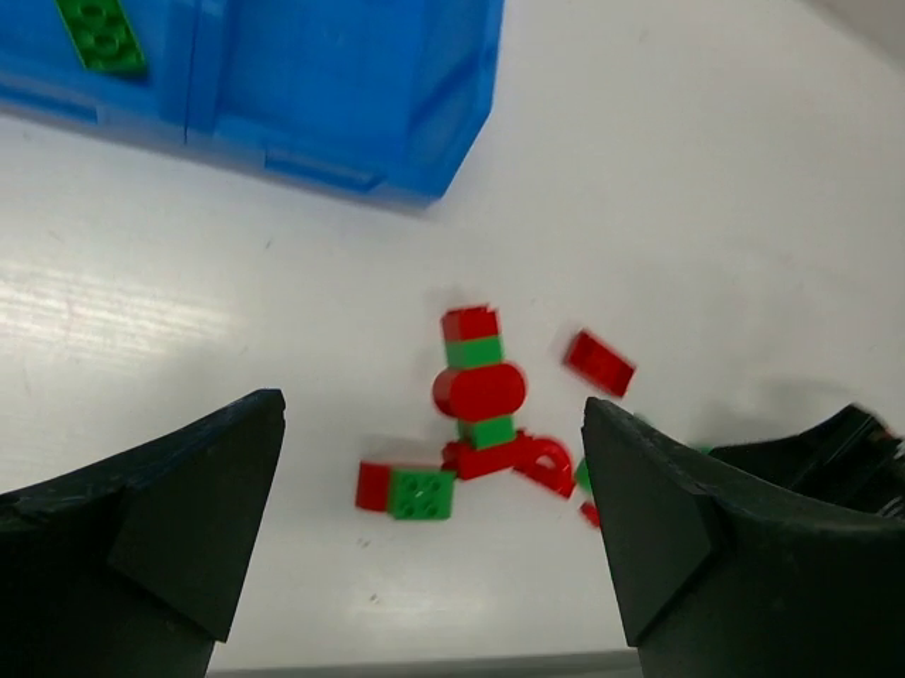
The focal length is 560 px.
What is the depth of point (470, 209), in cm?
42.7
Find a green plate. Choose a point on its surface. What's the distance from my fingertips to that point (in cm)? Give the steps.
Where the fingertips would meet: pixel (429, 406), depth ≈ 14.9 cm
Green plate: pixel (99, 31), depth ≈ 30.6 cm
Ahead = object depth − fingertip depth = 30.6 − 14.9 = 15.7 cm
Right of the fingertips ≈ -19.0 cm
Down from the fingertips ≈ -19.1 cm
Distance = √(ahead² + right² + down²) = √(15.7² + (-19.0)² + (-19.1)²) = 31.2 cm
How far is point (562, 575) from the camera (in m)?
0.456
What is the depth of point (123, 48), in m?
0.312
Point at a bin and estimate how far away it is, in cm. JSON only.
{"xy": [340, 85], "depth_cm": 38.2}
